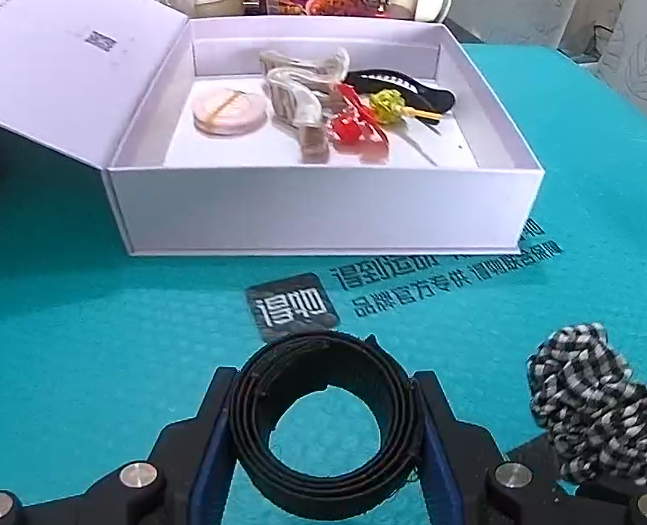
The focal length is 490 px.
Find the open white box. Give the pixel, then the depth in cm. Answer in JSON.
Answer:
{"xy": [323, 192], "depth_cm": 23.4}

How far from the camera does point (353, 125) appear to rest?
0.32 metres

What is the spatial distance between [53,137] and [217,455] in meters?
0.19

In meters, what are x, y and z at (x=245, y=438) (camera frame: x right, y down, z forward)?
(-0.016, 0.036, 0.095)

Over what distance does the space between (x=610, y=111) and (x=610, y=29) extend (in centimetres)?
167.1

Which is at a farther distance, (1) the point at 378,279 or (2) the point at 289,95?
(2) the point at 289,95

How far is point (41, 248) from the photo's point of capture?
0.845 ft

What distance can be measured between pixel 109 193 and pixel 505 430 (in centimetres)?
21.5

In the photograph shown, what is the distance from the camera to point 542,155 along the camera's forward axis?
1.127 ft

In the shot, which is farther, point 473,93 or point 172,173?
point 473,93

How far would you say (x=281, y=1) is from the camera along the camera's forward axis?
49.8 centimetres

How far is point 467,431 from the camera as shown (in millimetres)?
92

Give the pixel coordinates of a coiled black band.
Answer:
(323, 421)

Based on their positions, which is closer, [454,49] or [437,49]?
[454,49]

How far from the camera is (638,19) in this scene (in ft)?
1.52

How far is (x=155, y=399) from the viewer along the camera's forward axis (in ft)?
0.65

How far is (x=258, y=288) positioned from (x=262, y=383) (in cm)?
14.3

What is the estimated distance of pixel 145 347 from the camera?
0.22 m

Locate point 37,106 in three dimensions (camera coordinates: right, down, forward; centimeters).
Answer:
(-14.5, -7.9, 21.1)
